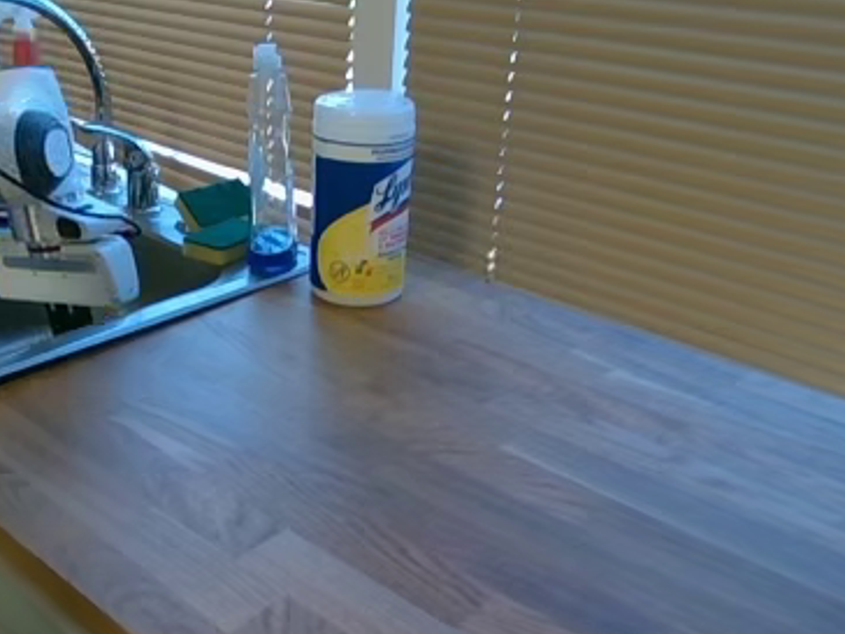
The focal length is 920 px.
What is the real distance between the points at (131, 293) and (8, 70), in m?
0.25
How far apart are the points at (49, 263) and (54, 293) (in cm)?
3.4
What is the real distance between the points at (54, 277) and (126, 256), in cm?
9.7
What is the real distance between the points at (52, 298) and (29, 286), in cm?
3.5
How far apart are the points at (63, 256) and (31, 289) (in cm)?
7.5
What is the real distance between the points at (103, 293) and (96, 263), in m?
0.03
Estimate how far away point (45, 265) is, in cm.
104.0
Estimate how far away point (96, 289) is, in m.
1.01
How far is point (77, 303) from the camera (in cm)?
103.8
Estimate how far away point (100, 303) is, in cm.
101.8
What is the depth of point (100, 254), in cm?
97.7
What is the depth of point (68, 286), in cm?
103.2
